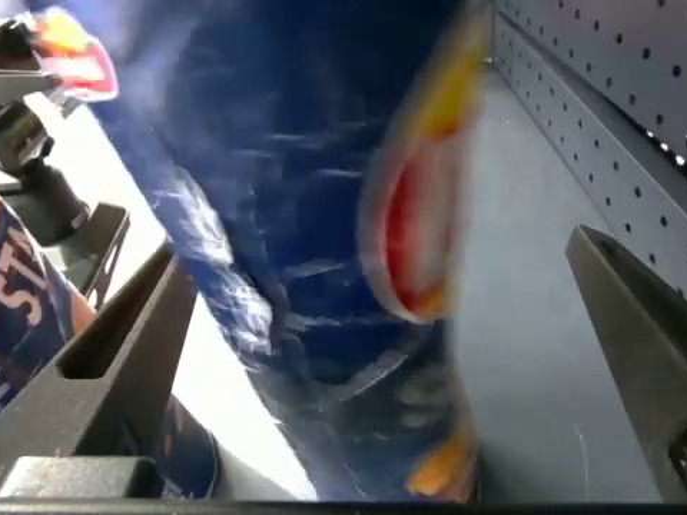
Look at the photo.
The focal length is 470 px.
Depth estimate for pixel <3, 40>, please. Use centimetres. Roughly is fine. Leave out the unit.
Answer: 44
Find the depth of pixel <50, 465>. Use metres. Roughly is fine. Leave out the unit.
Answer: 0.06
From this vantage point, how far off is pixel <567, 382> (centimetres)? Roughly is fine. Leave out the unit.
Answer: 22
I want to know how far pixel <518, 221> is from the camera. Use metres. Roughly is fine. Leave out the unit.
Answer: 0.31
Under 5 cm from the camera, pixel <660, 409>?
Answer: No
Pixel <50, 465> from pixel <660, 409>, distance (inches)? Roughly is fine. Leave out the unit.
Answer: 4
